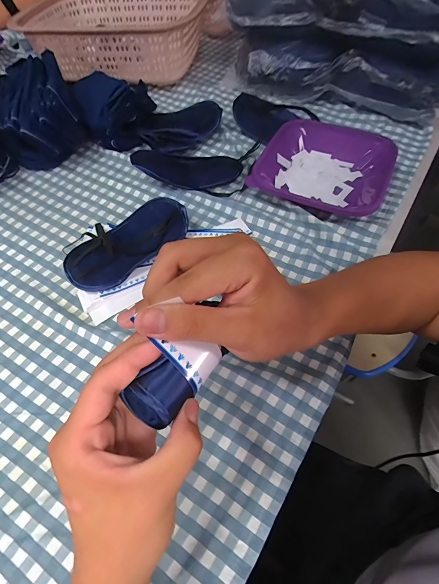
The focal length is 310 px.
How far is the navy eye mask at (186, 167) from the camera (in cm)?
47.2
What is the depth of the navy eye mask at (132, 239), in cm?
41.1
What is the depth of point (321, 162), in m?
0.431
